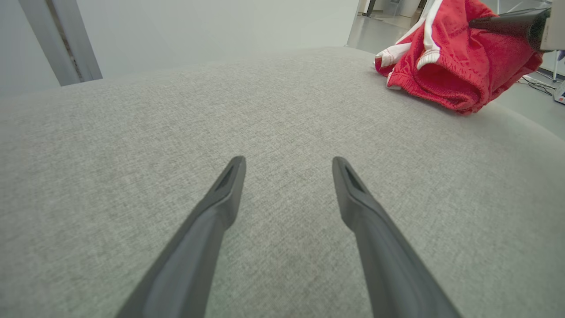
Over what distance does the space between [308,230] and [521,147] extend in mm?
292

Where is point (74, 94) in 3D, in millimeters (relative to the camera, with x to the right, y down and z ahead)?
(-184, -51, 181)

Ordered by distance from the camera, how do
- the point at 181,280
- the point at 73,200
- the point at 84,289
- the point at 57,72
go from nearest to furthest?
the point at 181,280 → the point at 84,289 → the point at 73,200 → the point at 57,72

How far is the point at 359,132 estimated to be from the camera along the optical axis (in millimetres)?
187

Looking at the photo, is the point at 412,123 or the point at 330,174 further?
the point at 412,123

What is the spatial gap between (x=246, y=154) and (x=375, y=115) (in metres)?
0.144

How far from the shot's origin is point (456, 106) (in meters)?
0.248

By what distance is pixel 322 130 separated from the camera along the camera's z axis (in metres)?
0.180

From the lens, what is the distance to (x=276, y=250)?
10.0cm

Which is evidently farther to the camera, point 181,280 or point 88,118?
point 88,118

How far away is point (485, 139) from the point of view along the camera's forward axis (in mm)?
227

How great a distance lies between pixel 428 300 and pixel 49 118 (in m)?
0.236

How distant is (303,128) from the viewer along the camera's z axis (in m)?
0.177

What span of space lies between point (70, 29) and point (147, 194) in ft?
1.580

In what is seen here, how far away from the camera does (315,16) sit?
2.520 feet

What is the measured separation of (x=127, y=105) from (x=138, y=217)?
0.378 feet

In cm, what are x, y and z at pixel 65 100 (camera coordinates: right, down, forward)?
(-18.3, -4.4, 17.2)

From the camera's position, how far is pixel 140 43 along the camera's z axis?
46.0 centimetres

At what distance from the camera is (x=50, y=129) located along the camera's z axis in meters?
0.139

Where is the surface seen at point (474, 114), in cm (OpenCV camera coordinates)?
(25.4, -5.0, 27.7)

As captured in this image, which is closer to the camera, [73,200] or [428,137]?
[73,200]

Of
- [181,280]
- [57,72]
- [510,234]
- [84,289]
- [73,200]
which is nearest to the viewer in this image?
[181,280]

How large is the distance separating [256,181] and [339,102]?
0.142 metres
